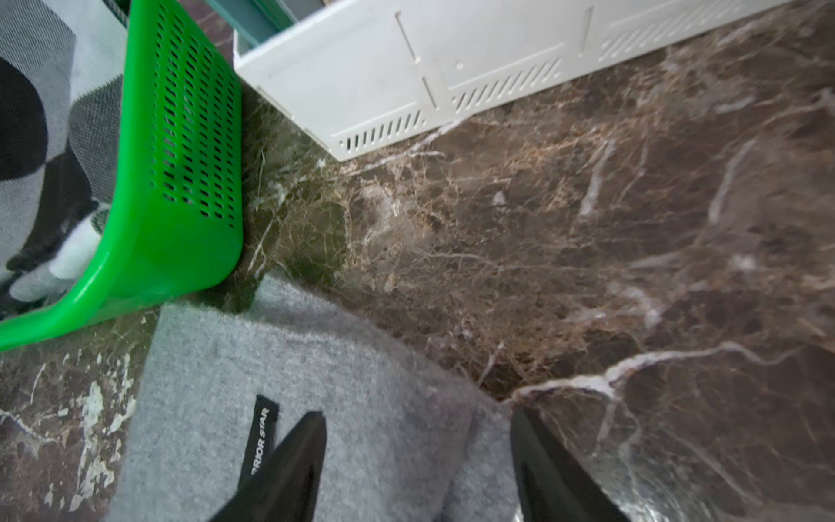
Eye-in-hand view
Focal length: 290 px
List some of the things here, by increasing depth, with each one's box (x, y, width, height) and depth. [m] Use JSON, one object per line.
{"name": "gray folded cloth", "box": [107, 275, 411, 247], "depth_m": 0.136}
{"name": "teal plastic object", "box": [206, 0, 87, 47], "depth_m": 0.136}
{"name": "white plastic basket", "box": [234, 0, 552, 161], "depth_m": 0.154}
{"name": "green plastic basket", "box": [0, 0, 243, 351], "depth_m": 0.179}

